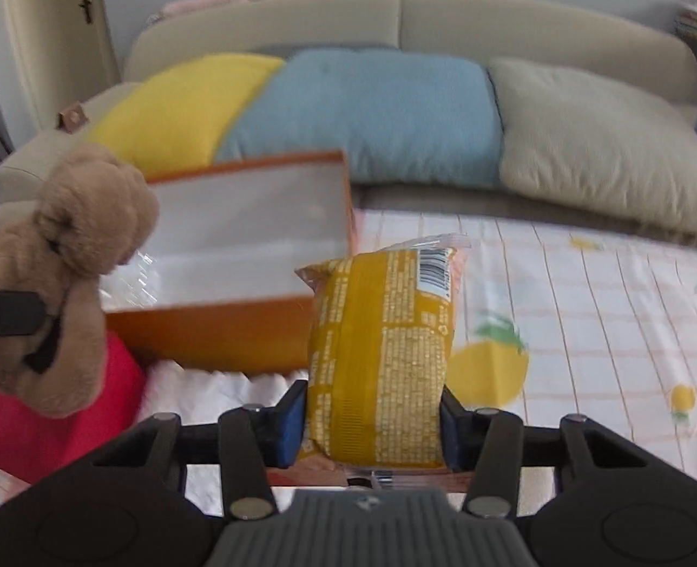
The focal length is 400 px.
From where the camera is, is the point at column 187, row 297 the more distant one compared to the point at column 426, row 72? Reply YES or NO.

NO

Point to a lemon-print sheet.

column 594, row 319

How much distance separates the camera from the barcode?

14.2 cm

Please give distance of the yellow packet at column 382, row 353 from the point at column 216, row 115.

60.6 cm

